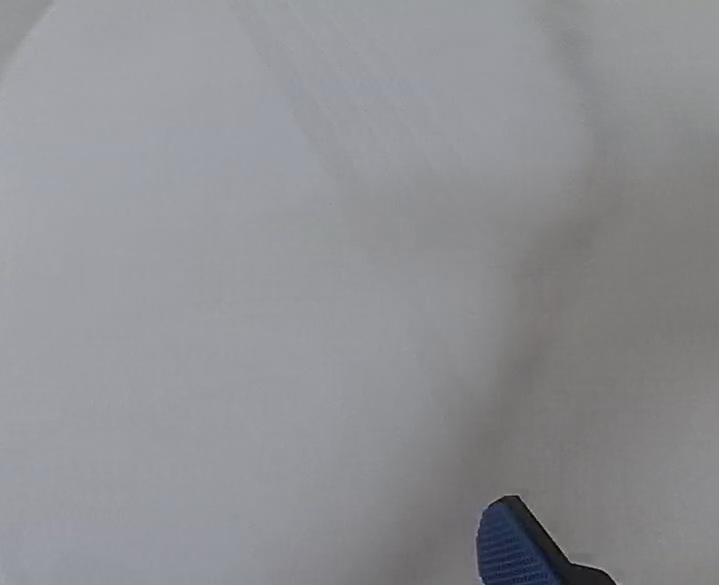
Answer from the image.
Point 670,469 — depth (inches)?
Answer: 9.2 in.
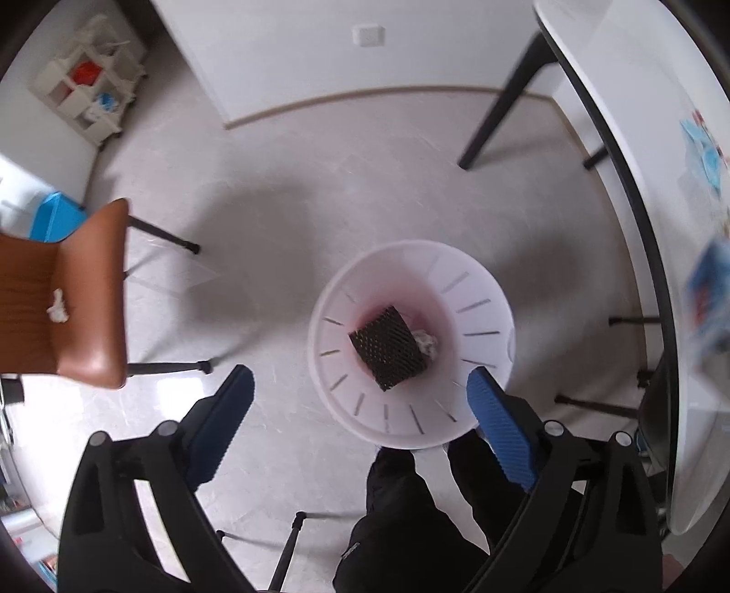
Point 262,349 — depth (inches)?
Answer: 33.8 in.
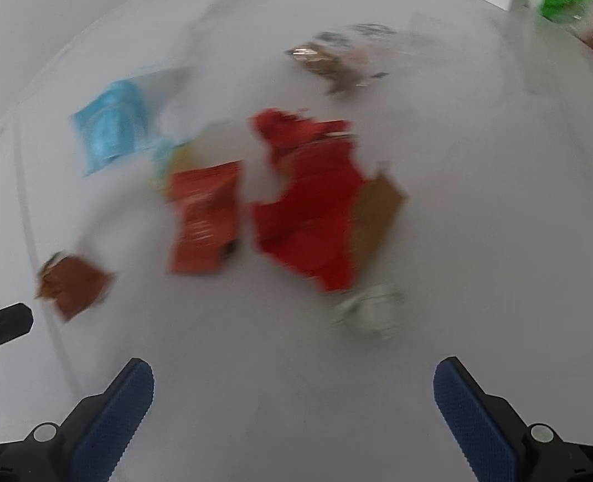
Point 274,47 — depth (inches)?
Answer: 13.7 in.
